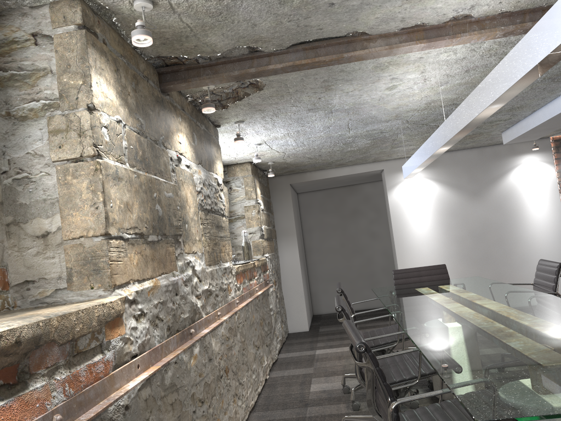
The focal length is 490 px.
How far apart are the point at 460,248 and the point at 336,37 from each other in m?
4.69

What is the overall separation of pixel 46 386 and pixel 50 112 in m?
0.98

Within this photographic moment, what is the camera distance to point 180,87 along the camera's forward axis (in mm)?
2535

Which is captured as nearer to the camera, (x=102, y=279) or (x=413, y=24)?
(x=102, y=279)

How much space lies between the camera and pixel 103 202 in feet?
5.52

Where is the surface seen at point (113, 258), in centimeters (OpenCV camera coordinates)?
(-58, 17, 170)

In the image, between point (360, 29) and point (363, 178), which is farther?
point (363, 178)

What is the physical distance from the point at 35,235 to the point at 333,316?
6.31 m

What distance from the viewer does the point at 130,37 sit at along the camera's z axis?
210 centimetres

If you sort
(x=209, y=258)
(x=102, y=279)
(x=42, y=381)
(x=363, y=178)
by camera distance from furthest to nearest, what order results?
1. (x=363, y=178)
2. (x=209, y=258)
3. (x=102, y=279)
4. (x=42, y=381)

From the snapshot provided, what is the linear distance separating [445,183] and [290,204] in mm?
2092

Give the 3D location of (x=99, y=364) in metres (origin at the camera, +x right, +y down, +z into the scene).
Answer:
(-0.54, 0.46, 1.45)

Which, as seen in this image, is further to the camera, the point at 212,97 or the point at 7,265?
the point at 212,97

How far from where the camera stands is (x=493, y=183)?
21.0ft

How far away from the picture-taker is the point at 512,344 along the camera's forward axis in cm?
179

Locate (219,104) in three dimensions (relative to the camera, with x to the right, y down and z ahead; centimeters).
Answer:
(-40, -71, 323)

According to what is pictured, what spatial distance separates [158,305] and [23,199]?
665 millimetres

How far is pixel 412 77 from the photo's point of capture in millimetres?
3146

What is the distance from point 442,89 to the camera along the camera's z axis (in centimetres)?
351

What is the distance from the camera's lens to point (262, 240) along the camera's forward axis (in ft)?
17.5

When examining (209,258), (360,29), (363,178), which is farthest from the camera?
(363,178)

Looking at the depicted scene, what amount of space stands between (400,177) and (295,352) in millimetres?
2742

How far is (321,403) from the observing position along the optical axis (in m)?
3.55
